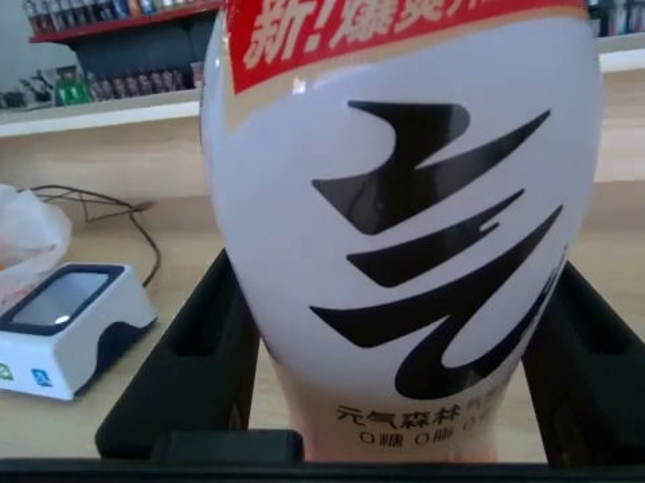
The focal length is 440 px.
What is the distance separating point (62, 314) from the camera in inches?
15.26

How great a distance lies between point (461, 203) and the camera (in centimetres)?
6.3

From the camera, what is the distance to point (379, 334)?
0.244 feet

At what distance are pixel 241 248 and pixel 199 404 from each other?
0.085 ft

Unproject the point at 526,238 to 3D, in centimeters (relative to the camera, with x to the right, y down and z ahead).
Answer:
(3.2, 0.0, 6.8)

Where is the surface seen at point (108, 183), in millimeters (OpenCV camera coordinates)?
(-405, -111, 865)

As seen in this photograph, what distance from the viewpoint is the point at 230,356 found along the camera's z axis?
0.272 ft

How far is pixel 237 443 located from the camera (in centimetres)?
6.2

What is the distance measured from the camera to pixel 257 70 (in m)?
0.06

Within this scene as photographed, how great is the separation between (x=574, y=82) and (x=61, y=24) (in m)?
2.76

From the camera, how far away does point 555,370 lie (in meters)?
0.08

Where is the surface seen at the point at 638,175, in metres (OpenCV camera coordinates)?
(0.388, -0.082, 0.512)

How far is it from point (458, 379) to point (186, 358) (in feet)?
0.16

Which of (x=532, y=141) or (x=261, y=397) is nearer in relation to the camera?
(x=532, y=141)

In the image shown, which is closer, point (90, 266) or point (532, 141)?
point (532, 141)

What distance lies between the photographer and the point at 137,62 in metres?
2.40

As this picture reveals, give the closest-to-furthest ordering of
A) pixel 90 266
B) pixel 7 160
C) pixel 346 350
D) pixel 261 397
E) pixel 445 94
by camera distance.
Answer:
pixel 445 94 → pixel 346 350 → pixel 261 397 → pixel 90 266 → pixel 7 160

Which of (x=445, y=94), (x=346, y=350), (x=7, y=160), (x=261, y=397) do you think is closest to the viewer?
(x=445, y=94)

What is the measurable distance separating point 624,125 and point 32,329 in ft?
2.09

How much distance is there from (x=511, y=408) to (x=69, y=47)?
9.038 feet

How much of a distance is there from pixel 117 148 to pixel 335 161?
2.778 feet

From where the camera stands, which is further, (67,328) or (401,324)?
(67,328)

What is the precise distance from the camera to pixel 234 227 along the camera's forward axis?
0.249ft
